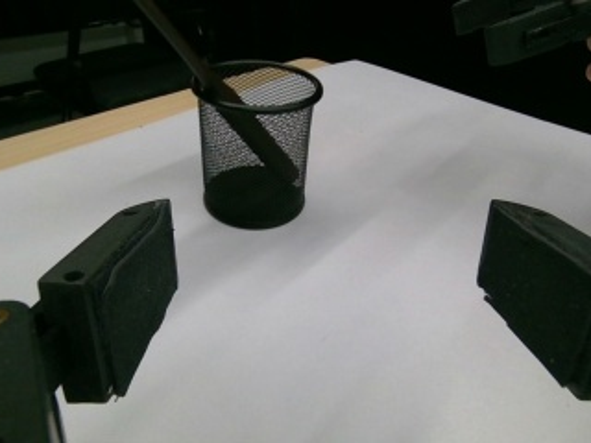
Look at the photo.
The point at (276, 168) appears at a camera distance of 279 mm.
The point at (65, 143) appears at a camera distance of 425 mm.
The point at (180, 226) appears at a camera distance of 304 mm.
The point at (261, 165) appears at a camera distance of 274 mm.
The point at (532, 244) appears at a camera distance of 85 mm.
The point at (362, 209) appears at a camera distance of 338 mm.
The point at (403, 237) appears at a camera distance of 314 mm.
